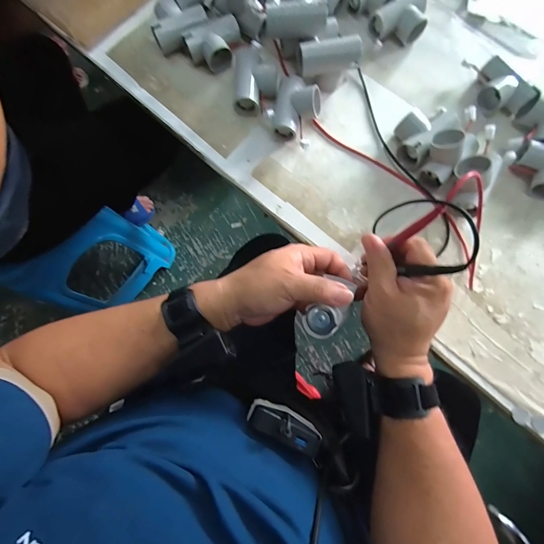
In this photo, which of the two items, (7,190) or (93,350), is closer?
(93,350)

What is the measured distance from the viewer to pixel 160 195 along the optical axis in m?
1.179

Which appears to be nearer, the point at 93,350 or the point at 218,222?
the point at 93,350

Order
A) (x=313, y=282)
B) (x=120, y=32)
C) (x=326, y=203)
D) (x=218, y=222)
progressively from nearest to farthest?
(x=313, y=282) < (x=326, y=203) < (x=120, y=32) < (x=218, y=222)

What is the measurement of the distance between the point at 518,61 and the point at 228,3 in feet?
1.329

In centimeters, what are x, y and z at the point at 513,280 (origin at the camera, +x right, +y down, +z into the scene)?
(28.7, 1.0, 35.2)

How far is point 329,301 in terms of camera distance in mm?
278

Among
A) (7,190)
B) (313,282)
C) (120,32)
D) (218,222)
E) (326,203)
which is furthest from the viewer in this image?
(218,222)

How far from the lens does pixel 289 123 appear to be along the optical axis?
1.212 feet

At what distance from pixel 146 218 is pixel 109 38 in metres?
0.652

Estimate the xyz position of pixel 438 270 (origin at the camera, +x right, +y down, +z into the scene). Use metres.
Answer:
(0.141, -0.001, 0.251)

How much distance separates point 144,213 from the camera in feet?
3.301

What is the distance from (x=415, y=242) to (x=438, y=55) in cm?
32.7

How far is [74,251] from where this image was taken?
710 mm

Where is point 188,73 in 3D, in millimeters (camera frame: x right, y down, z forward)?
(-118, -281, 419)

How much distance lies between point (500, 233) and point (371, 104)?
0.235 m

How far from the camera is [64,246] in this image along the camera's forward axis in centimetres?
66.9

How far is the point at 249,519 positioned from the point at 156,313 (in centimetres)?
19.0

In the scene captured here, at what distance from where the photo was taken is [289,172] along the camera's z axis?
1.261ft

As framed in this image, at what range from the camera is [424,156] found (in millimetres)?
357

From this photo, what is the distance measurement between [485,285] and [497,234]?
6.8cm

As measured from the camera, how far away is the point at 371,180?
378 millimetres

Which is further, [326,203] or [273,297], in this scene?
[326,203]
